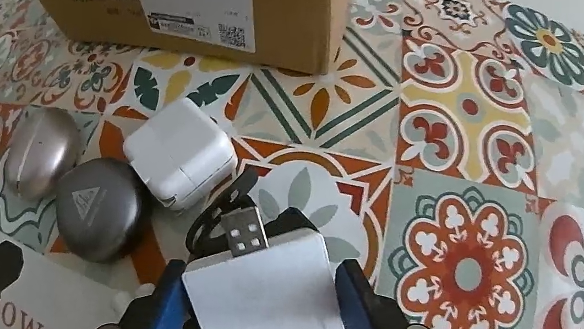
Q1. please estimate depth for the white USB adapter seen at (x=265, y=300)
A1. ~4.3 in

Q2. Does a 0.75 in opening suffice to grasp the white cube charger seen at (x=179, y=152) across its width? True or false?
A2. False

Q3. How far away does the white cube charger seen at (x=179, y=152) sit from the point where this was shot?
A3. ~6.1 in

